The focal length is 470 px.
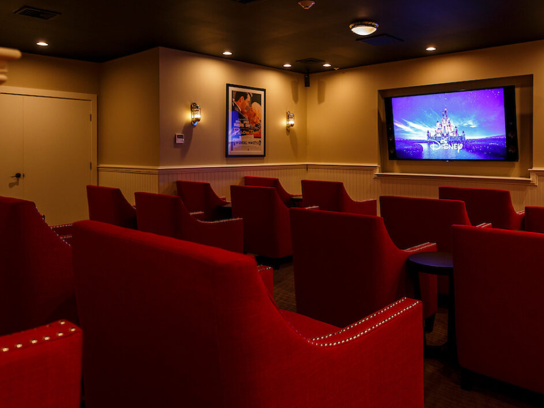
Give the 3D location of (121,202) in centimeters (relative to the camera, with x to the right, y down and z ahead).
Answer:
(-147, -1, 475)

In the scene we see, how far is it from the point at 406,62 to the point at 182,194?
4197mm

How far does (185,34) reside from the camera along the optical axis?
615cm

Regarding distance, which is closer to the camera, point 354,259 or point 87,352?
point 87,352

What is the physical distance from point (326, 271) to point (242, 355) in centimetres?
176

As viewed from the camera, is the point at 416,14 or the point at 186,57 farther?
the point at 186,57

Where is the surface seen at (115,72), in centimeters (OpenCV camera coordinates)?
(-246, -208, 764)

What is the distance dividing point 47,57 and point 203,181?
299 cm

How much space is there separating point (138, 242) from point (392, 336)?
919 millimetres

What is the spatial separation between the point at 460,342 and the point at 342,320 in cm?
73

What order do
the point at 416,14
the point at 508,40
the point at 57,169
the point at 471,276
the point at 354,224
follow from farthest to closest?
1. the point at 57,169
2. the point at 508,40
3. the point at 416,14
4. the point at 354,224
5. the point at 471,276

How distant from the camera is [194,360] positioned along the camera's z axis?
1.27 metres

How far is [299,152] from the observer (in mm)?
9040

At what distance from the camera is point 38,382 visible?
2.80 feet

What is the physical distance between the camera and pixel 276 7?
16.6 feet

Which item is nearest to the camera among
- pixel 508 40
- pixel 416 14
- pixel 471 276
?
pixel 471 276

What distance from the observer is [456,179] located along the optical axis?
715cm

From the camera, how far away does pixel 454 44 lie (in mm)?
6578

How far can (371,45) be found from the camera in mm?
6669

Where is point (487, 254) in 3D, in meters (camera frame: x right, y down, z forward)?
(1.03, 0.24, 2.16)

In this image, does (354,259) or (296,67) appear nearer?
(354,259)

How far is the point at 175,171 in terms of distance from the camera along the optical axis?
7063 millimetres

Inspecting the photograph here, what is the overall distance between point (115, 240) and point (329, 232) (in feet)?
5.24
